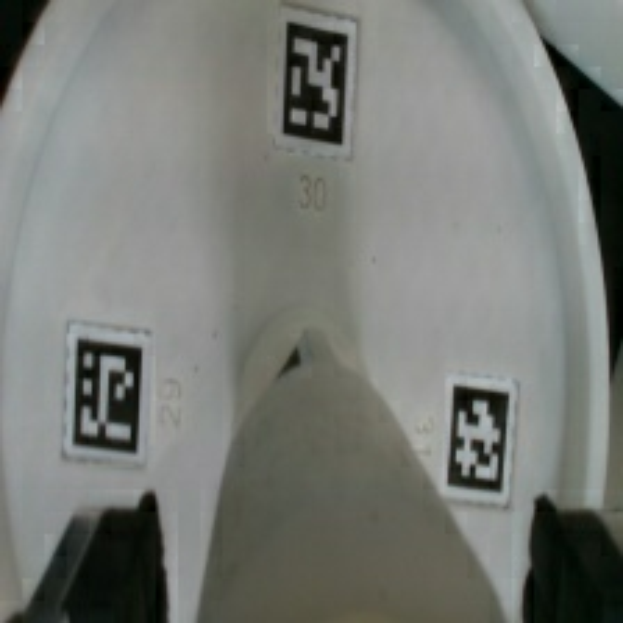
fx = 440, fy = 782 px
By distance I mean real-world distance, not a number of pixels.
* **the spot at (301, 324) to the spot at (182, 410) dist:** 4.2 centimetres
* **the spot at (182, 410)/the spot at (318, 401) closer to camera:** The spot at (318, 401)
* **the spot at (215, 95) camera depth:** 13.8 centimetres
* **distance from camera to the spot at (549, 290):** 15.1 centimetres
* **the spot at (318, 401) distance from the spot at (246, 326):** 7.6 centimetres
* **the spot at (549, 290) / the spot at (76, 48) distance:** 15.7 centimetres
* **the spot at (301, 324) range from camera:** 14.2 centimetres
